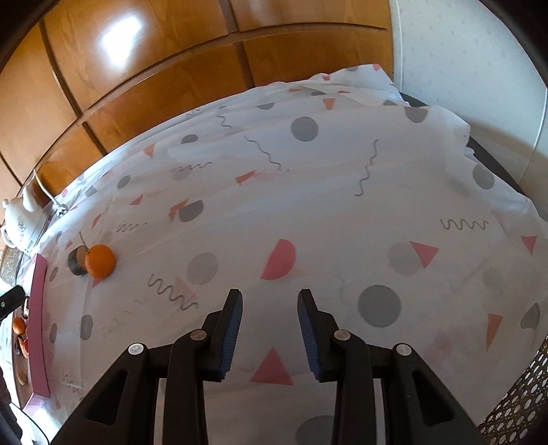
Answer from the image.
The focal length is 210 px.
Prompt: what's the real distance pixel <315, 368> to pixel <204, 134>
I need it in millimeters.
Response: 330

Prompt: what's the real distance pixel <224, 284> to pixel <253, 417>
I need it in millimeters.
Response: 99

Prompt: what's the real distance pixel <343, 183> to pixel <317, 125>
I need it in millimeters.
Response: 77

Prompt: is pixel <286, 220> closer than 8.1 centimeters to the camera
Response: Nope.

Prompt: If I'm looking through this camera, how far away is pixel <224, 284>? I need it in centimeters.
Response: 15.6

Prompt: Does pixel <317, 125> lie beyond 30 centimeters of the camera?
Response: Nope.

